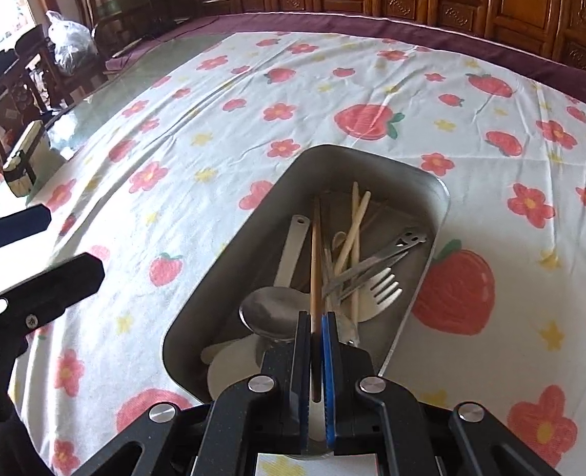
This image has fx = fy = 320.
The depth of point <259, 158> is 13.3 in.
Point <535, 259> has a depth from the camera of 8.4 in.
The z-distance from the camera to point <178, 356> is 7.1 in.
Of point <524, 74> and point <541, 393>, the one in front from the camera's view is point <541, 393>.
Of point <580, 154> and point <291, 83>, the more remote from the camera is point <291, 83>.
